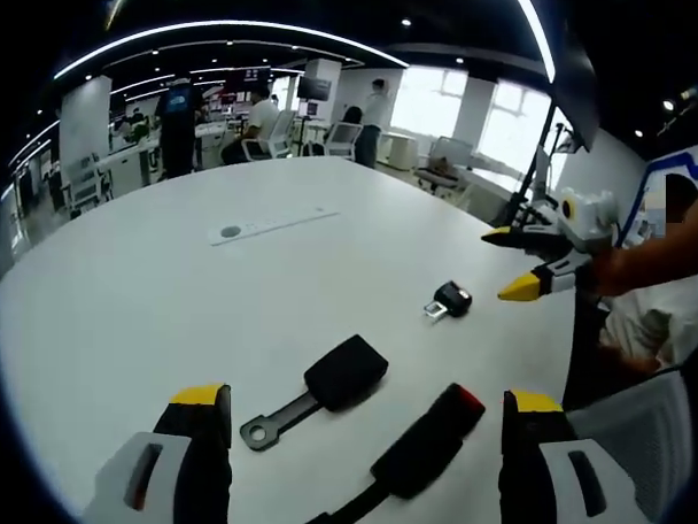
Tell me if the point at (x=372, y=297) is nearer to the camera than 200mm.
No.
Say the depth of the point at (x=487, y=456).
Somewhere near 15.7cm.
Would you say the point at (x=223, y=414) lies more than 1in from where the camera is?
Yes.
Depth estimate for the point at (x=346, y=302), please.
Depth: 32.2cm.
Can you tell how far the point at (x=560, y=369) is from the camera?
I'd say 25.1cm.
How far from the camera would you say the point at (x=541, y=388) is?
Looks like 22.4cm.
